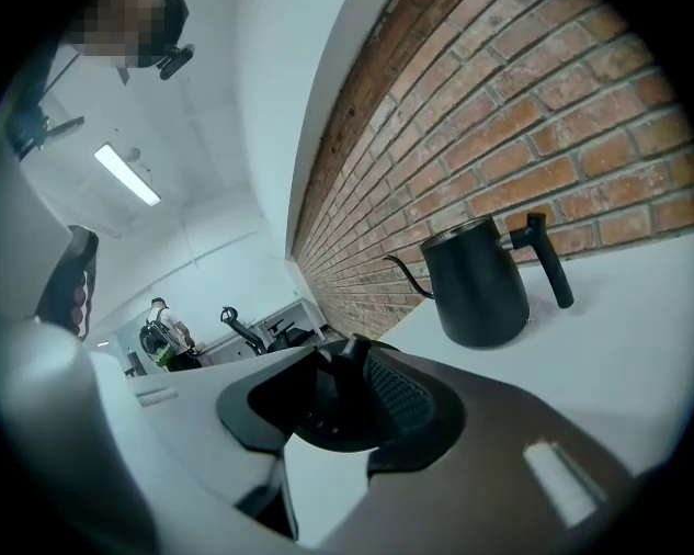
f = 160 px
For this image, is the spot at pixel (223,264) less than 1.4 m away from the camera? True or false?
false
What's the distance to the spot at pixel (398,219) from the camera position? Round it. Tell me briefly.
It's roughly 0.5 m from the lens.
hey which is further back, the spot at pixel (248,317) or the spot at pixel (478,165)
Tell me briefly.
That's the spot at pixel (248,317).
